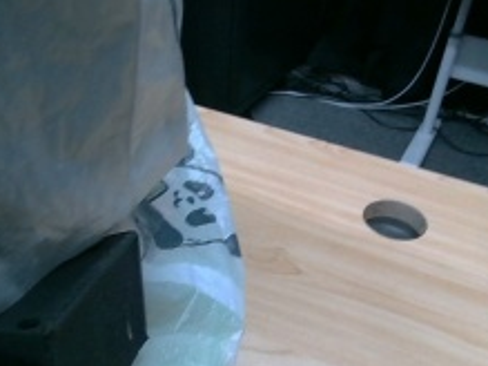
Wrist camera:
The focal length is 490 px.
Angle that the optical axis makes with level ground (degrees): 34 deg
